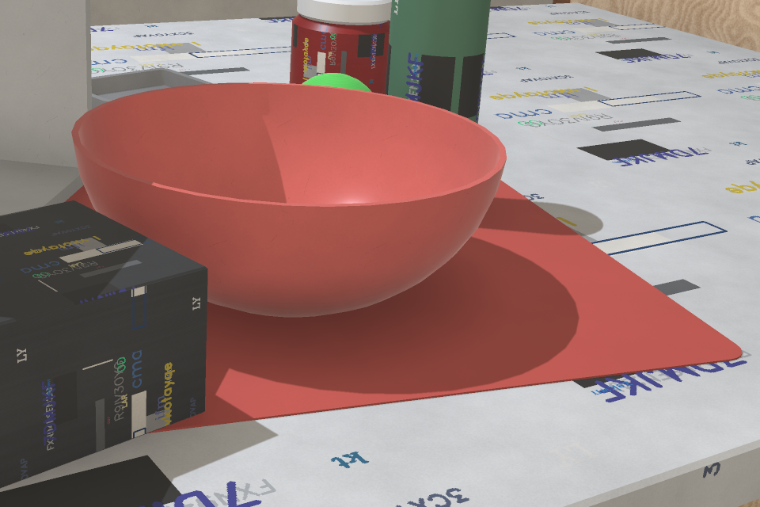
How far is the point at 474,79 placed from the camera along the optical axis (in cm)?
65.7

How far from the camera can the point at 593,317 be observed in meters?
0.571

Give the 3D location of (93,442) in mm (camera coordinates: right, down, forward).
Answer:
(-100, 66, 426)

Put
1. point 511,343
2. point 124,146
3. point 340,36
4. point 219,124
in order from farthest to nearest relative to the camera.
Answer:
point 340,36 > point 219,124 > point 124,146 > point 511,343

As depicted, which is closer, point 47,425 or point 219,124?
point 47,425

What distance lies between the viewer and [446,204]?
0.498 metres

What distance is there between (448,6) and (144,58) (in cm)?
43.7

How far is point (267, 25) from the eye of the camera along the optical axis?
1166mm

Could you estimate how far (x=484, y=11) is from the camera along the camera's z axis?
64.6 centimetres

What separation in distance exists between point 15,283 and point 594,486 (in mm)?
214

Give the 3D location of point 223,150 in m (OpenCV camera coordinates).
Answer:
(-0.082, -0.054, 0.641)

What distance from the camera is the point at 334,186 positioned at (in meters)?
0.645

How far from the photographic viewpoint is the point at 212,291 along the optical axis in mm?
512

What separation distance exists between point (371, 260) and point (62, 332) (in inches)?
5.45

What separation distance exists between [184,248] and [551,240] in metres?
0.245

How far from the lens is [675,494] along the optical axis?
452 mm

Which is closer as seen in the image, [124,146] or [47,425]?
[47,425]
